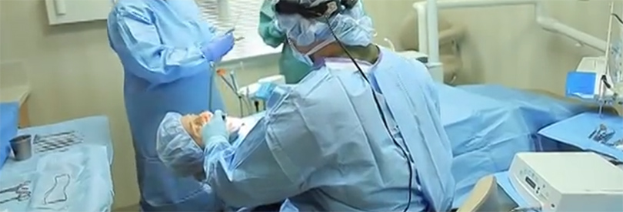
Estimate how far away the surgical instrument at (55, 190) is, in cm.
167.2
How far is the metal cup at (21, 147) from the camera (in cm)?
191.9
